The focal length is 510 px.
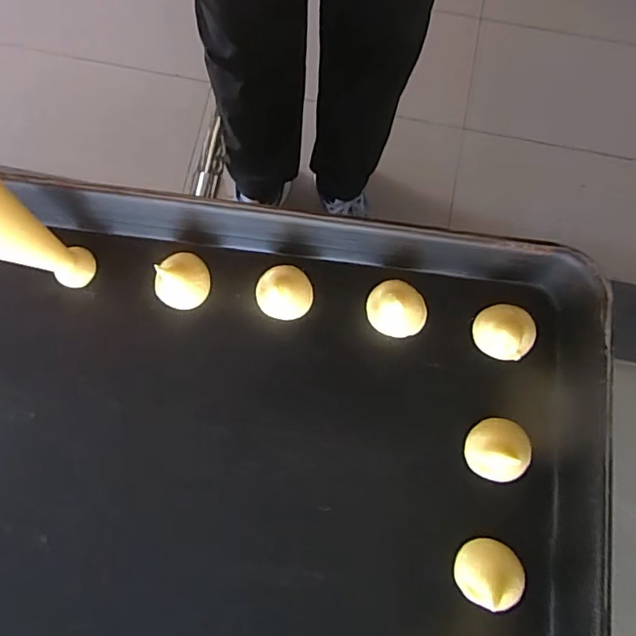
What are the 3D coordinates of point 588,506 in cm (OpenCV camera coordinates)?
(12.4, 8.6, 23.2)

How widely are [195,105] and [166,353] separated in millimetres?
837

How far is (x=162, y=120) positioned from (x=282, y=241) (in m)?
1.03

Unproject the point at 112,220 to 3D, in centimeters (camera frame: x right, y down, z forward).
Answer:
(-11.0, -5.3, 27.2)

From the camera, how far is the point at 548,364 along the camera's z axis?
0.27 metres

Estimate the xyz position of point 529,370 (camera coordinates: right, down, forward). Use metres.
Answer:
(0.116, 0.029, 0.276)

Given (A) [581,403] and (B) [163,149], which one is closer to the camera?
(A) [581,403]

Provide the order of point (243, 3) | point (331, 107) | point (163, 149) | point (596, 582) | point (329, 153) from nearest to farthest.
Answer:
point (596, 582) < point (243, 3) < point (331, 107) < point (329, 153) < point (163, 149)

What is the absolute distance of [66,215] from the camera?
26.9 cm

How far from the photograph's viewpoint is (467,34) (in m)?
1.22

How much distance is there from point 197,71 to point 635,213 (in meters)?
1.13

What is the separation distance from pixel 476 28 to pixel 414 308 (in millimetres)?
1237

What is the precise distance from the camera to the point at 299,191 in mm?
1164

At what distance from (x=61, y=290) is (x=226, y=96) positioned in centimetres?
40.1

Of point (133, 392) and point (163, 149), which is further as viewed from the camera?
point (163, 149)

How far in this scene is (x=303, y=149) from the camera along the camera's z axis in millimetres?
1006

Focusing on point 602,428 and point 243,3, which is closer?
point 602,428

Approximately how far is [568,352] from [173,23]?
1.20 m

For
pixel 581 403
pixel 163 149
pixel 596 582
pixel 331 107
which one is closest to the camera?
pixel 596 582

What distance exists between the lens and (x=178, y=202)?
25.7 cm

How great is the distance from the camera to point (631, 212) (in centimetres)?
128.9

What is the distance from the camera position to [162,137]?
3.787ft

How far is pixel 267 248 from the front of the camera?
0.917ft
